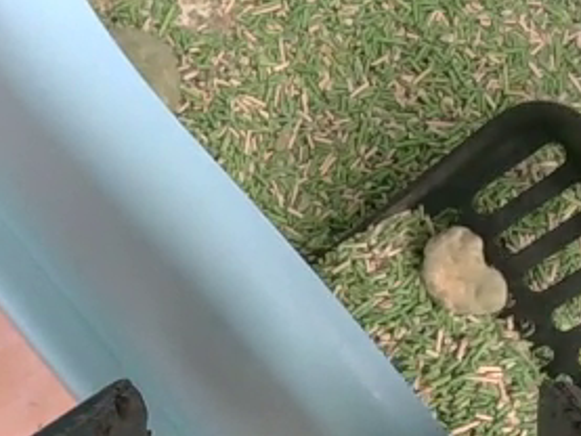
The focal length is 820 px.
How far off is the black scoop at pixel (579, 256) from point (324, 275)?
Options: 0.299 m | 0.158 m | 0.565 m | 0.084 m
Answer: 0.084 m
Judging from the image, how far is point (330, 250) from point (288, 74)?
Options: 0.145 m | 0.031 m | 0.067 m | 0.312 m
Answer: 0.067 m
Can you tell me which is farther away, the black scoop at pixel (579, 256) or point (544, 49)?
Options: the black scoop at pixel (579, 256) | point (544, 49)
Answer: point (544, 49)
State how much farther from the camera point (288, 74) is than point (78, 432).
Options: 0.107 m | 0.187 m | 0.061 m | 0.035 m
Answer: 0.187 m
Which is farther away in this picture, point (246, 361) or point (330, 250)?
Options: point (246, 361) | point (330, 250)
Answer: point (330, 250)
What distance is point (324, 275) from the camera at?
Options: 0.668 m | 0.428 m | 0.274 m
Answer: 0.274 m
